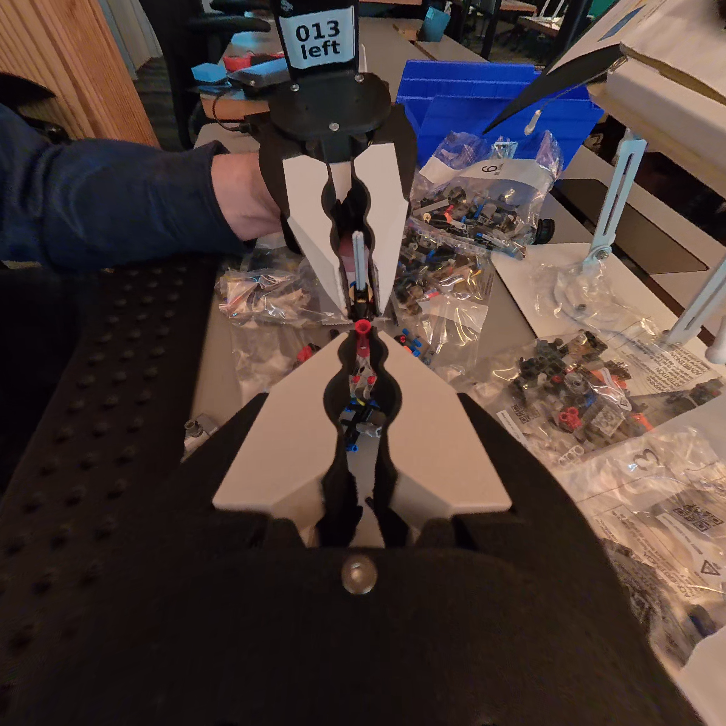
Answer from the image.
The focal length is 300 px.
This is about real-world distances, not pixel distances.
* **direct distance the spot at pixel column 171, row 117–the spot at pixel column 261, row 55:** 256 cm
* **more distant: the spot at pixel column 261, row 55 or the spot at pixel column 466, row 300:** The spot at pixel column 261, row 55
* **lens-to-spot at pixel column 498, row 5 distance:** 118 cm
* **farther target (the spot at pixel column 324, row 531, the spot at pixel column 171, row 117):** The spot at pixel column 171, row 117
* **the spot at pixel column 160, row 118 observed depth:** 249 cm
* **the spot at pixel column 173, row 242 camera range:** 29 cm
